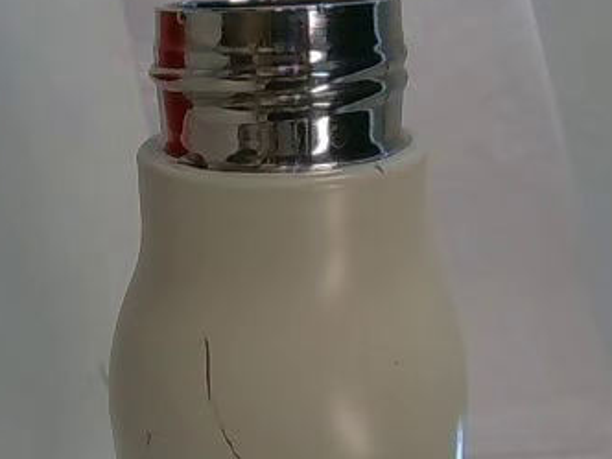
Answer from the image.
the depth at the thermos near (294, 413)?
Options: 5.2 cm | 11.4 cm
11.4 cm

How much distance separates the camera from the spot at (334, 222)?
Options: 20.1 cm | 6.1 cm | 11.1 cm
11.1 cm

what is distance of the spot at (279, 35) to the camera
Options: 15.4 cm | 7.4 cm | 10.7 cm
10.7 cm

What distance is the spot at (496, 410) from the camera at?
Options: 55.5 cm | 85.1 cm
55.5 cm

